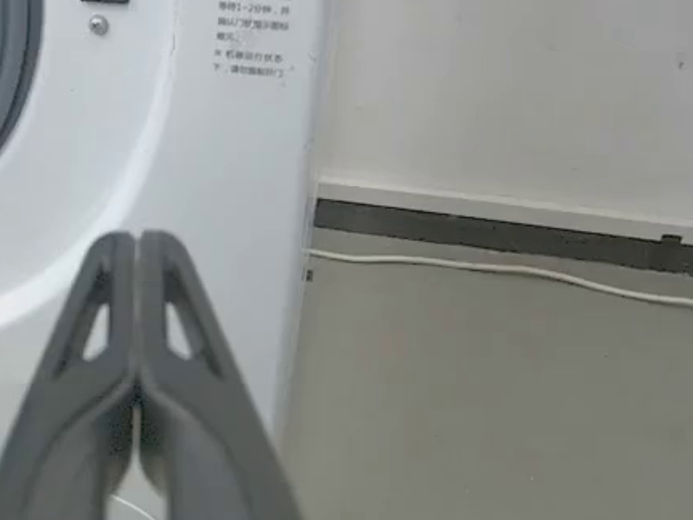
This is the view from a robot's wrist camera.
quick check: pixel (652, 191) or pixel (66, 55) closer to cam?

Pixel (66, 55).

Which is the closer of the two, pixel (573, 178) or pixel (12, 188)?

Pixel (12, 188).

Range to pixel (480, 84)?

35.4 in.

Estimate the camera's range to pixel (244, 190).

14.1 in.

